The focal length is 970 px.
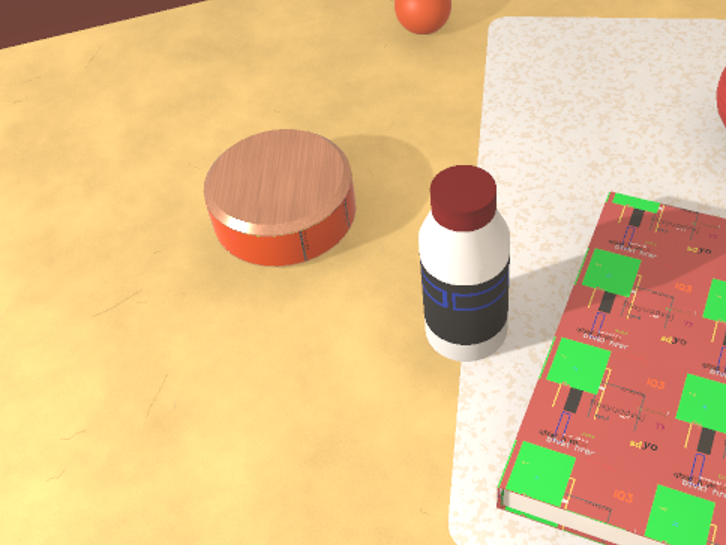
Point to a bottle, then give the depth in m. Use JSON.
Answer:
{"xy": [465, 264], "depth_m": 0.445}

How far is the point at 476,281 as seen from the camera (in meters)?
0.45

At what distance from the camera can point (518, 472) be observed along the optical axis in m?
0.44

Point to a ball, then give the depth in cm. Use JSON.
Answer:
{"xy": [422, 5], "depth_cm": 65.2}

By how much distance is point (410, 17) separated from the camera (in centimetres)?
65.8

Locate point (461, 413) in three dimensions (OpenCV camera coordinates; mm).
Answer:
(49, 70, 484)

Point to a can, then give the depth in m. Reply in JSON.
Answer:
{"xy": [281, 197], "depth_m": 0.543}

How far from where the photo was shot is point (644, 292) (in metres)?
0.49

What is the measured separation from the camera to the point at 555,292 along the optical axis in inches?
20.72

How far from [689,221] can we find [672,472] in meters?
0.15

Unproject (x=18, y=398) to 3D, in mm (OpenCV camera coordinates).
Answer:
(-179, 66, 516)

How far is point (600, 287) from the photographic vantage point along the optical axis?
1.635 feet

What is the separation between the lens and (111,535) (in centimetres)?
46.1

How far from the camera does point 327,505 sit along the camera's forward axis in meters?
0.46

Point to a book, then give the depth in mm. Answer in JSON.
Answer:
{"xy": [690, 397], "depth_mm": 452}

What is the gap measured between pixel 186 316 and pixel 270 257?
2.21 inches
